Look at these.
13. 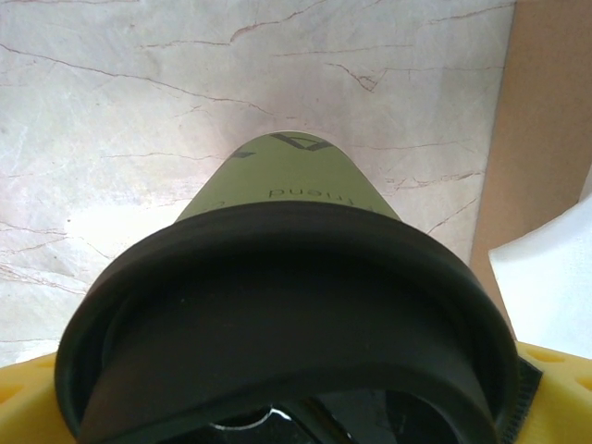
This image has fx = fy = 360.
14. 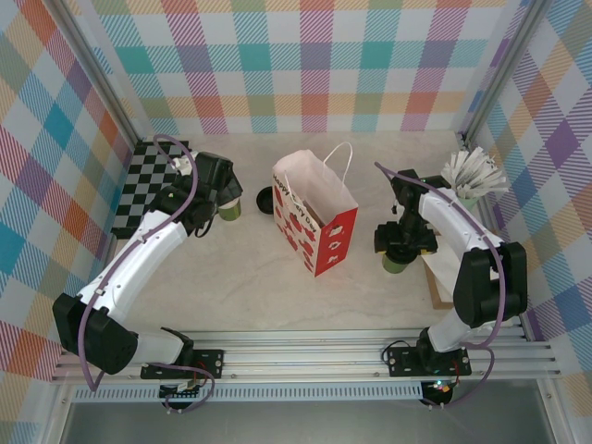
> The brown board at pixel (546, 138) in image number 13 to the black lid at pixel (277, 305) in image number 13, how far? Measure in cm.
11.6 centimeters
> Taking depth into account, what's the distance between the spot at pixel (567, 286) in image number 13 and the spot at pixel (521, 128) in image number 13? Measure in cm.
5.8 centimeters
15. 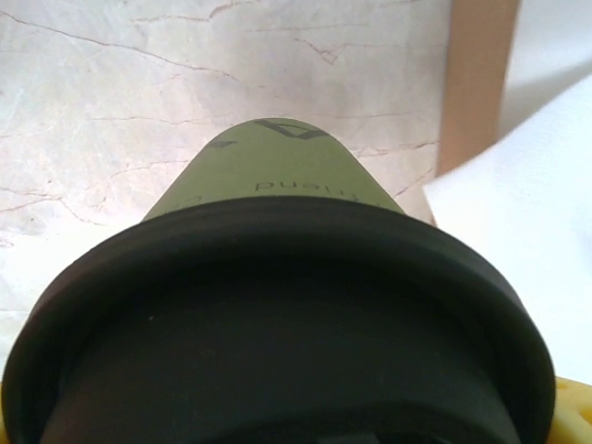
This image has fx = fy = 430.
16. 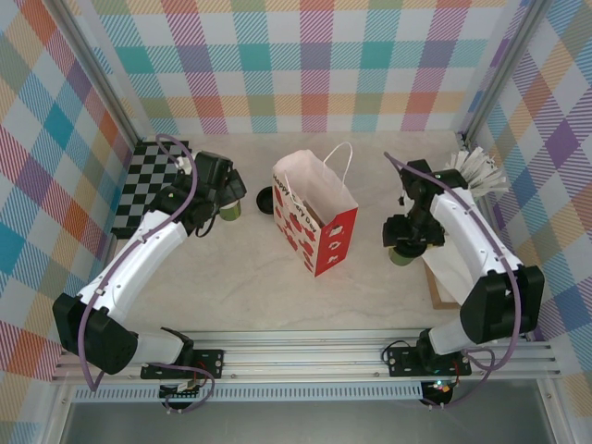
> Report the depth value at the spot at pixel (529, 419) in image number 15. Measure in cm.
7.0 centimeters
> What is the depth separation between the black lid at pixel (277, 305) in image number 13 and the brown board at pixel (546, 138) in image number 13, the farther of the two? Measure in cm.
6.5 centimeters
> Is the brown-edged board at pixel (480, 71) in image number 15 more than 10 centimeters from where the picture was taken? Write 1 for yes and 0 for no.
1
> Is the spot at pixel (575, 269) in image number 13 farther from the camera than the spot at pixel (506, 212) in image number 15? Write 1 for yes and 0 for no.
0
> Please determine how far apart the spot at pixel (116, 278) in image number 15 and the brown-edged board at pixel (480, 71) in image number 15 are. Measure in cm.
15.9 centimeters
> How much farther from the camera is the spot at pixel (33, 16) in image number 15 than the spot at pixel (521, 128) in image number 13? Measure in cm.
4.9 centimeters
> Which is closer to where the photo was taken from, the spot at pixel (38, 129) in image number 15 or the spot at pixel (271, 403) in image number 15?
The spot at pixel (271, 403) in image number 15
